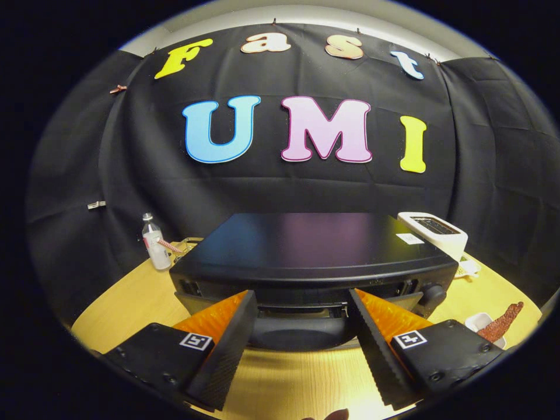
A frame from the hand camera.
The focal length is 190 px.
What depth would a depth sensor at the camera report for the spot at pixel x=399, y=109, in mm? Answer: 638 mm
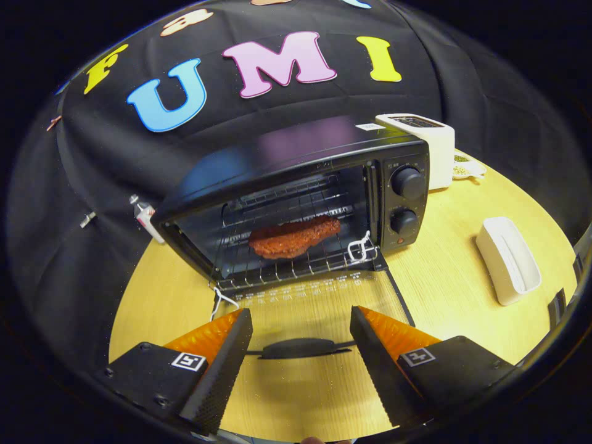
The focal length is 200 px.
What depth would a depth sensor at the camera report for the food at x=294, y=237, in mm? Answer: 259 mm
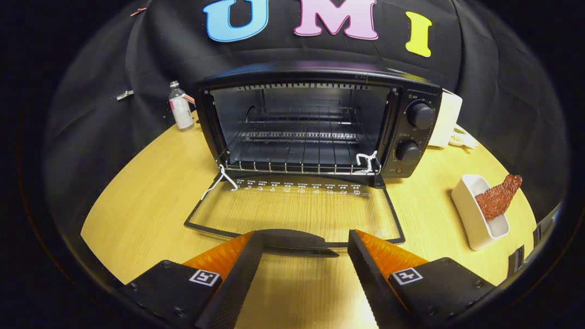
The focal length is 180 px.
What depth would a depth sensor at the camera report for the spot at pixel x=396, y=104, in mm? Answer: 183 mm
